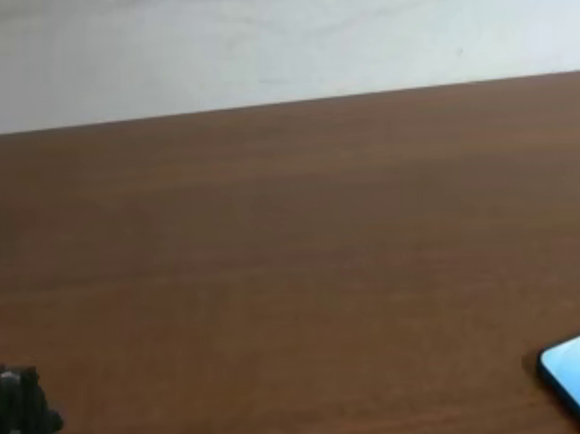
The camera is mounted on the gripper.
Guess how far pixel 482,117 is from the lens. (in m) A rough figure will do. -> 0.53 m, roughly.
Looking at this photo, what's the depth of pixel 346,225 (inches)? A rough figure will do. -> Pixel 346,225 sits about 17 in away.
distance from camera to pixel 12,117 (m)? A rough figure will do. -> Pixel 12,117 sits about 0.64 m away.
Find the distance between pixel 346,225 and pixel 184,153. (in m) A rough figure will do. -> Looks like 0.19 m.
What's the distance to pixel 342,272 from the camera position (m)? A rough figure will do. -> 0.38 m.
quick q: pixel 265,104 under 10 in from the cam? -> no
